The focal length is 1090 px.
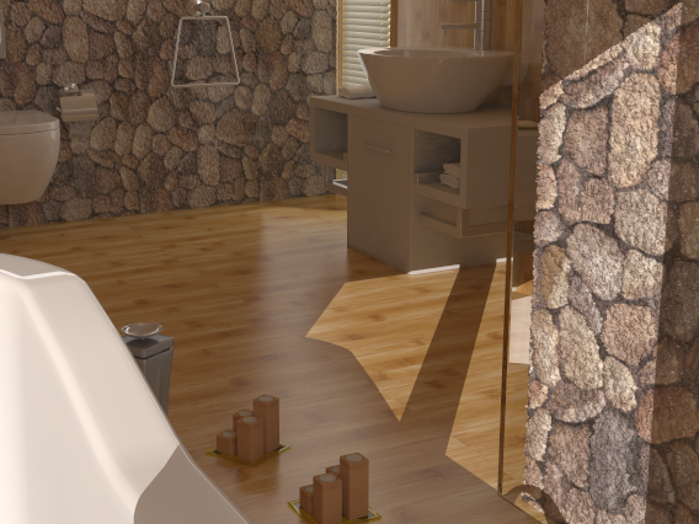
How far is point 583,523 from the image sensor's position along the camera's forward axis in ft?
6.77

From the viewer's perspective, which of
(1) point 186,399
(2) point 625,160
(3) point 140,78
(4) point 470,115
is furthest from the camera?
(3) point 140,78

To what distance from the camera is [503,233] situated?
4123mm

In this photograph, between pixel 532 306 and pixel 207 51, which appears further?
pixel 207 51

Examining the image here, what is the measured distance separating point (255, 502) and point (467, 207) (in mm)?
1626

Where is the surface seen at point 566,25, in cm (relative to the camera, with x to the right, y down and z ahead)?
(38, -42, 193)

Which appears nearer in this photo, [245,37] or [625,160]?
[625,160]

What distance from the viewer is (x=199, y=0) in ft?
15.8

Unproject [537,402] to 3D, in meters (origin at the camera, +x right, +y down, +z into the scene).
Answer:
(0.36, 0.27, 2.14)

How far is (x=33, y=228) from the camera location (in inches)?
184

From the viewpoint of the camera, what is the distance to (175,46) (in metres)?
4.73

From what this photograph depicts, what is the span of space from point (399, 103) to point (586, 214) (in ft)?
6.90

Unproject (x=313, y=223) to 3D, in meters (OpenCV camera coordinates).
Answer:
(-0.16, -0.17, 4.79)

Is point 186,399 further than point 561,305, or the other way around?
point 186,399

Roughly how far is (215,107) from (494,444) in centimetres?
286

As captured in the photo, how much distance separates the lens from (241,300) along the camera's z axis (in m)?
3.64

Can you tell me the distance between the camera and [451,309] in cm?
356

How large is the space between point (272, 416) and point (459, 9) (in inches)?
94.7

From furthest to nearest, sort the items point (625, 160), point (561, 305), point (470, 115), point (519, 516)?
point (470, 115) > point (519, 516) > point (561, 305) > point (625, 160)

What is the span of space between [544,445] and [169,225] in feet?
9.47

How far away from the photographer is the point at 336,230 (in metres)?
4.65

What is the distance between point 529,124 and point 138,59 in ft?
10.0

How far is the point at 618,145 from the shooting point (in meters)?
1.86
